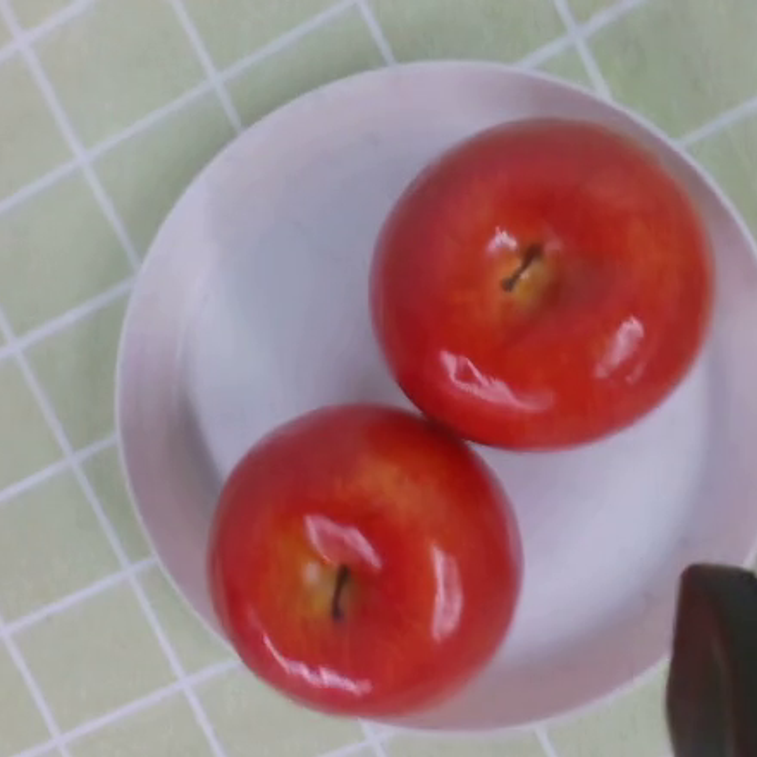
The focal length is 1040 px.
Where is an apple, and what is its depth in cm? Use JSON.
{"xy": [544, 270], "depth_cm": 22.7}
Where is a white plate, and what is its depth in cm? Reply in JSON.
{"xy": [250, 313], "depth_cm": 31.7}
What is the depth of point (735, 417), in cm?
28.6
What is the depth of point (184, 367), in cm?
32.0
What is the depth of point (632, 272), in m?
0.226
